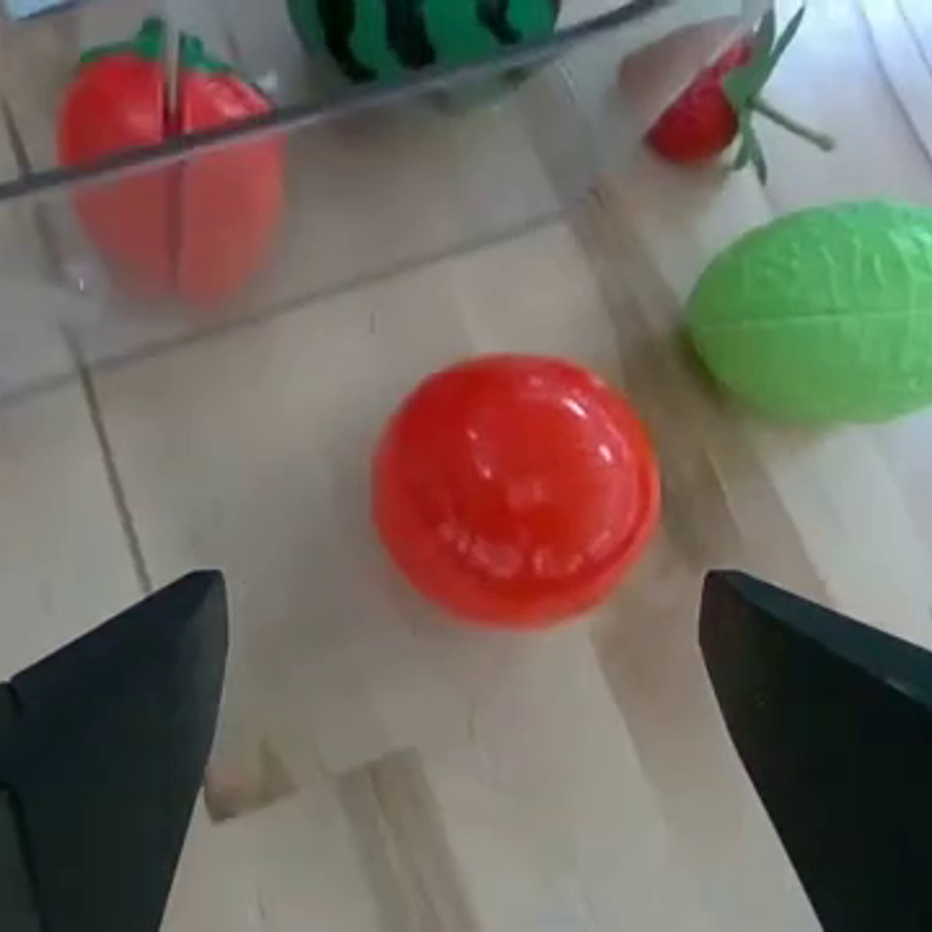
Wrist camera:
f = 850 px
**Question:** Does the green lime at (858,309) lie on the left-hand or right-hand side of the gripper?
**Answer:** right

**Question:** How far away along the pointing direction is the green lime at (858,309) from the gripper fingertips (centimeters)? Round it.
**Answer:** 7

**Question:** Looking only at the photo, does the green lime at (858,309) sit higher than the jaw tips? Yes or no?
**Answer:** Yes.

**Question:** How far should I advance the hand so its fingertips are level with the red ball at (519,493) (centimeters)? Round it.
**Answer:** 4

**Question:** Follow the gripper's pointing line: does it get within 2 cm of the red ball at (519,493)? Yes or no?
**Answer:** Yes.

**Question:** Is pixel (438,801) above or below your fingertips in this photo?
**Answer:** Below.

